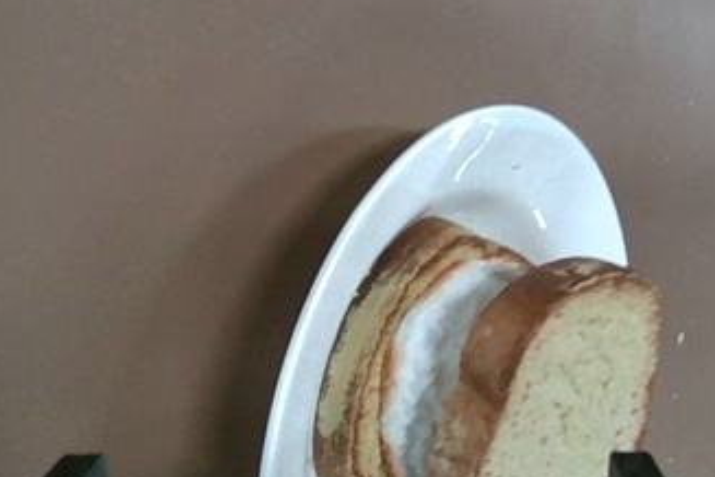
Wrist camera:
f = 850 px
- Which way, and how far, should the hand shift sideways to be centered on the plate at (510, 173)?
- Right by 0.046 m.
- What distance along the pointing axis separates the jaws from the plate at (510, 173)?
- 0.159 m.
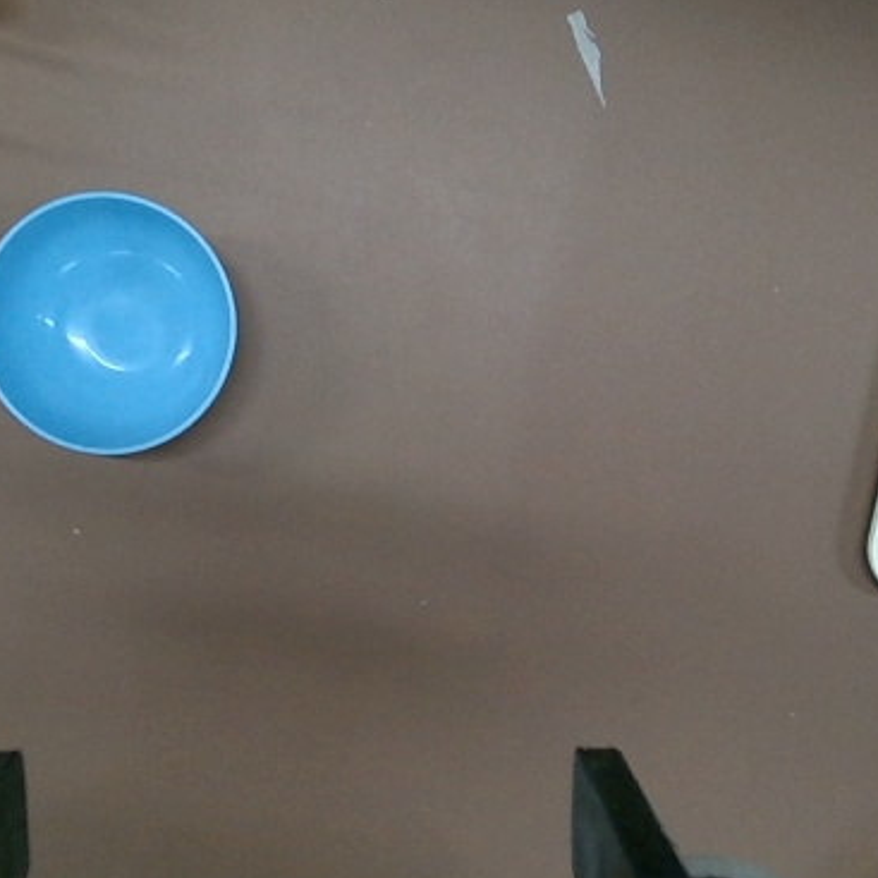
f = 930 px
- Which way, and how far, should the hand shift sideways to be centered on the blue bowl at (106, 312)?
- Left by 0.132 m.
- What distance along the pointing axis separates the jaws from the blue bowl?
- 0.359 m.
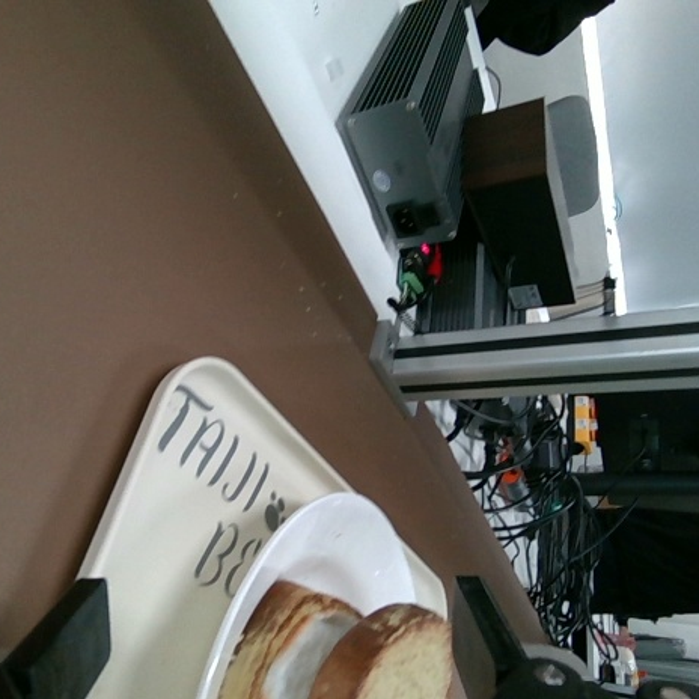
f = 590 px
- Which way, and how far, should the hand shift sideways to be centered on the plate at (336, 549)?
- Right by 0.019 m.
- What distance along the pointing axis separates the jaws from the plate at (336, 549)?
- 0.150 m.
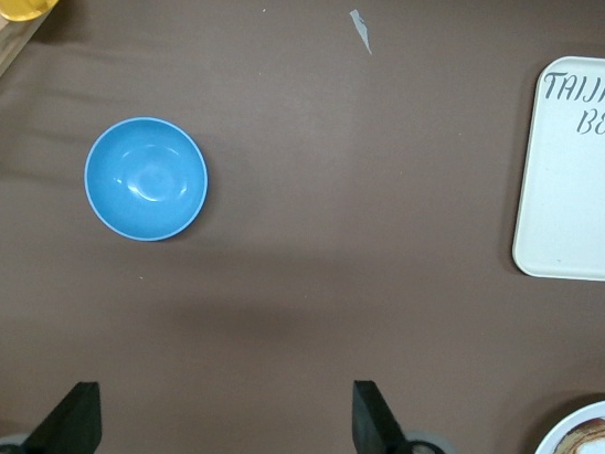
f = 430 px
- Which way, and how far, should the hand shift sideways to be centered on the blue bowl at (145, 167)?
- Left by 0.120 m.
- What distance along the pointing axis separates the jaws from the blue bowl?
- 0.349 m.
